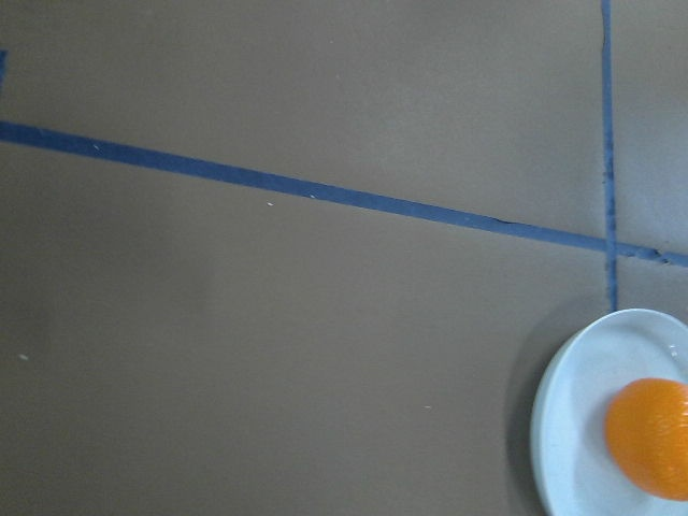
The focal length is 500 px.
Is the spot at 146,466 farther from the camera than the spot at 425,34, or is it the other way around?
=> The spot at 425,34.
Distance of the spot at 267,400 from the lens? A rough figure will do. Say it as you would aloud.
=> Twenty-eight centimetres.
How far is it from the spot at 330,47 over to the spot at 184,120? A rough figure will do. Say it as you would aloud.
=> Ten centimetres.
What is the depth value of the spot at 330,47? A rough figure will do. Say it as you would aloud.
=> Thirty-one centimetres.
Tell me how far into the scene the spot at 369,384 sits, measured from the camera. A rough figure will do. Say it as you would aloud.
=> Thirty centimetres.
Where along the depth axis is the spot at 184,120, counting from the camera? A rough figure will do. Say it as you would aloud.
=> Twenty-eight centimetres.
